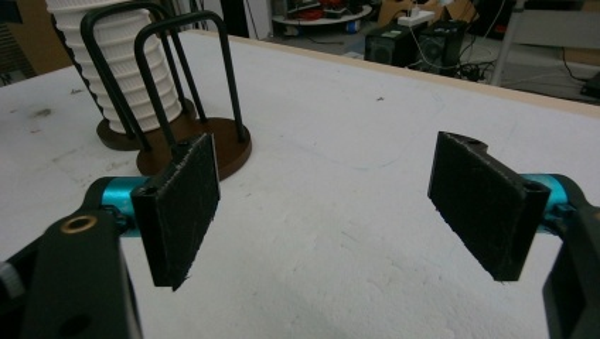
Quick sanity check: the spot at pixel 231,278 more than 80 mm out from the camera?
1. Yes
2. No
1.
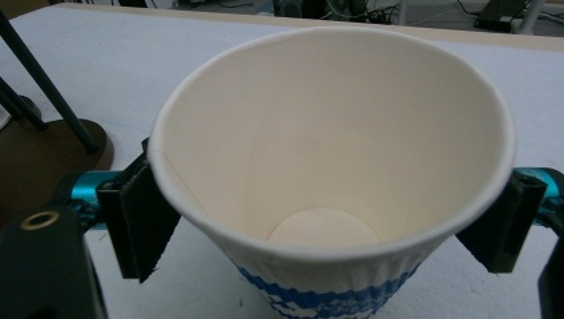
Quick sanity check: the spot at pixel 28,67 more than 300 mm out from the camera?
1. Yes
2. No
2.
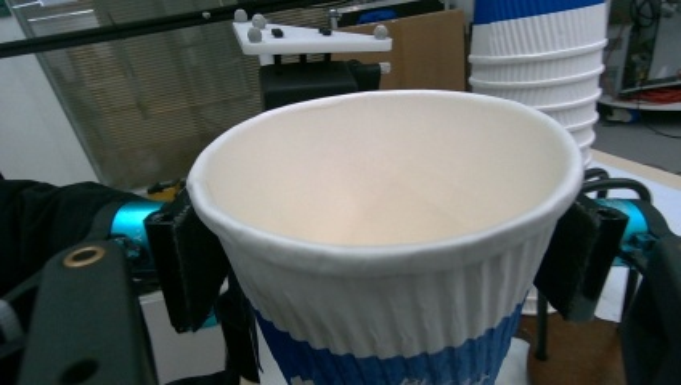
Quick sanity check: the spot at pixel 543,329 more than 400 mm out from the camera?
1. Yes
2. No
2.
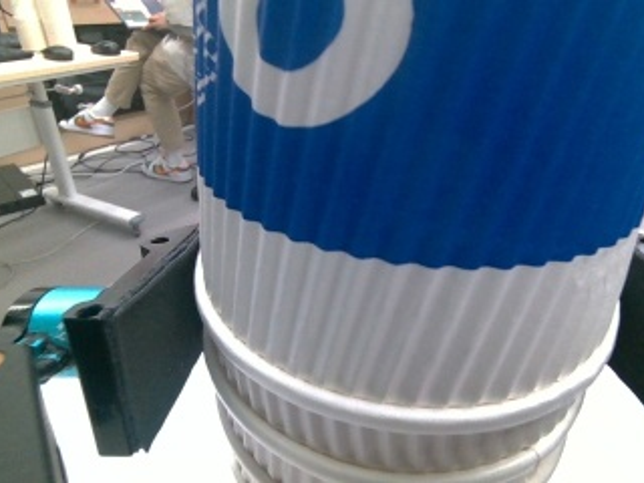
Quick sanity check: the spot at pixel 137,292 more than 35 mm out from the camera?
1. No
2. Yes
2.
